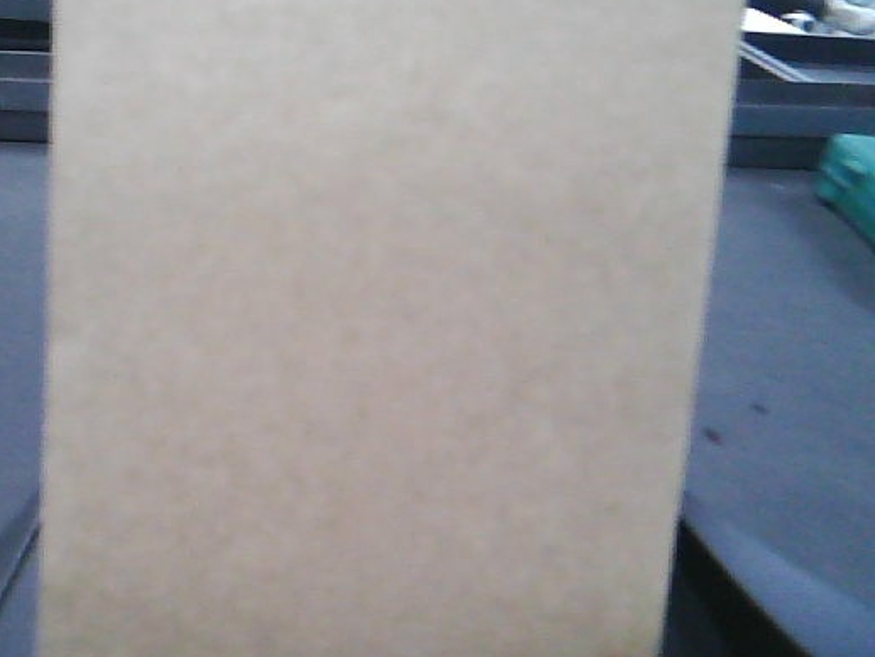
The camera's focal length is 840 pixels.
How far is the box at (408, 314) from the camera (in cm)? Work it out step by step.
Real size ≈ 6.2 cm
Edges: (48, 305), (701, 322)
Size in the image = √((701 − 48)² + (322 − 305)²) = 653 px
Distance from the camera = focal length × real size ÷ size in the image = 840 × 6.2 ÷ 653 = 8.0 cm
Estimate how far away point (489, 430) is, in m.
0.08
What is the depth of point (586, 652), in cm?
8.3
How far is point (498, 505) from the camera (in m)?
0.08
